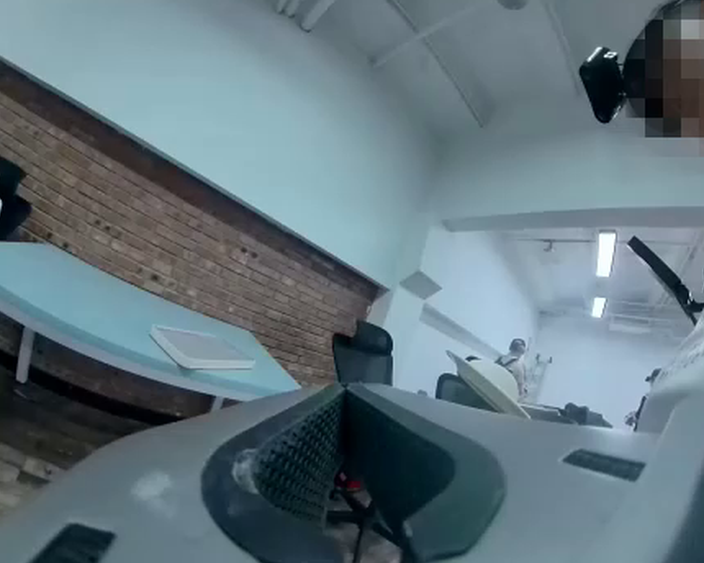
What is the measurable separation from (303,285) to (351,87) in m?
1.523

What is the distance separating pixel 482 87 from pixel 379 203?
147.1cm

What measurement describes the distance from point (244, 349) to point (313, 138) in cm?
131.4

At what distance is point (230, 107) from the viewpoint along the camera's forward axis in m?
1.090

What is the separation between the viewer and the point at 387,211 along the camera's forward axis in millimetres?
1892

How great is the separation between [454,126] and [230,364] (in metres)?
2.611

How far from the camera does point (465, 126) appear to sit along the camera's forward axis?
2.007 metres

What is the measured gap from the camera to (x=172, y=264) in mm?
1150

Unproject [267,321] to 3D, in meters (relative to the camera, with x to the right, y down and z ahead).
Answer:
(-0.538, 0.262, 1.531)

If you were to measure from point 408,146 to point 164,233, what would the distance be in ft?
6.480

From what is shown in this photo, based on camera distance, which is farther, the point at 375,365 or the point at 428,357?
the point at 428,357

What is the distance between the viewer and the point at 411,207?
2.060 meters

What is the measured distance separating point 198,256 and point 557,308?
22.255 feet

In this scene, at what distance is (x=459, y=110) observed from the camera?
185.8 cm

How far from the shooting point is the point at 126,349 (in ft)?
1.536

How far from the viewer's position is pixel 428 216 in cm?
198.8

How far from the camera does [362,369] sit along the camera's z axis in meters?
1.370

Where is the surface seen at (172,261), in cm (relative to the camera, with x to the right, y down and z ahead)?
(-96.6, -10.0, 114.8)

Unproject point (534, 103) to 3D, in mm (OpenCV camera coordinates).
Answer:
(1609, -1501, 1577)

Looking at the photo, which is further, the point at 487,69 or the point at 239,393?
the point at 487,69

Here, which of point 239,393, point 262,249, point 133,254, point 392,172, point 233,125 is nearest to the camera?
point 239,393

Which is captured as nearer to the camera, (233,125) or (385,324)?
(233,125)

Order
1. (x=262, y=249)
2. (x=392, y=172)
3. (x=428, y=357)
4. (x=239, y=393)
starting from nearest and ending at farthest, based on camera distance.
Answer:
(x=239, y=393), (x=262, y=249), (x=392, y=172), (x=428, y=357)
